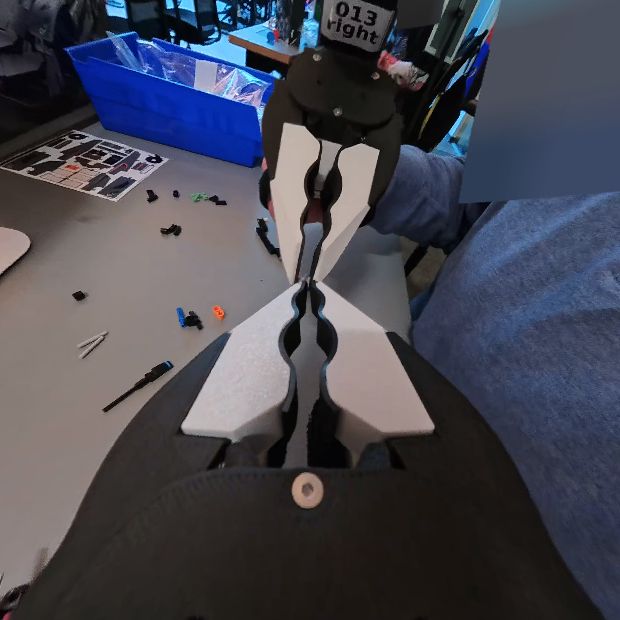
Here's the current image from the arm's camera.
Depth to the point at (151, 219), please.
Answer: 356 millimeters
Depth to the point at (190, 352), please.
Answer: 257 millimeters
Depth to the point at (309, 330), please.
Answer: 306 millimeters
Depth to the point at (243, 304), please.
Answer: 306 millimeters
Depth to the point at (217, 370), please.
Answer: 80 millimeters
